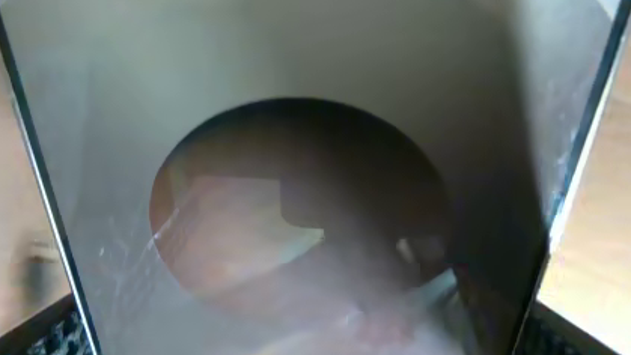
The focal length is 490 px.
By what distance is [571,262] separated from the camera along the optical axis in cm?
88.0

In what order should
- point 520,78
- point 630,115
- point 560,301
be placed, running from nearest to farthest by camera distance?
point 520,78
point 630,115
point 560,301

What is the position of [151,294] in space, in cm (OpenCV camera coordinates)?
(-2.9, 2.0, 8.6)

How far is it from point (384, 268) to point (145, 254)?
40 mm

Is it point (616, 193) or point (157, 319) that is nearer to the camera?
point (157, 319)

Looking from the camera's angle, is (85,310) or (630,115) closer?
(85,310)

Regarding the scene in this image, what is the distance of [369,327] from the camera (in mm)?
90

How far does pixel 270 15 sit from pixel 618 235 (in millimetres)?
933

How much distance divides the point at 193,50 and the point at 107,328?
0.054 m

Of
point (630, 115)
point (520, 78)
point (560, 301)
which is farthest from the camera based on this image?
point (560, 301)

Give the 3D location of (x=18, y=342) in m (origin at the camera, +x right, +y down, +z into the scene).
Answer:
(-0.046, 0.025, 0.075)

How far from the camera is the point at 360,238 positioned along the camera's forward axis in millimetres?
81

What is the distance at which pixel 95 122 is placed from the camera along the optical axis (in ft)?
0.234

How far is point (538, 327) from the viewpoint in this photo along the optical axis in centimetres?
8.7

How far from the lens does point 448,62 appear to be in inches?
2.65

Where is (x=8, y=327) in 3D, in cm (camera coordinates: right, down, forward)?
(-14.0, 6.8, 22.2)

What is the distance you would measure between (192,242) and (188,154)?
1.6 centimetres

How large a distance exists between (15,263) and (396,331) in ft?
0.610

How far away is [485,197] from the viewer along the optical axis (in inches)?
3.05

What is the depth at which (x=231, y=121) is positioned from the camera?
72 mm

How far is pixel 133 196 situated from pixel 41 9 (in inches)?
1.19

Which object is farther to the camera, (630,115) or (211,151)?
(630,115)

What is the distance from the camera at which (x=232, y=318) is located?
3.50 inches
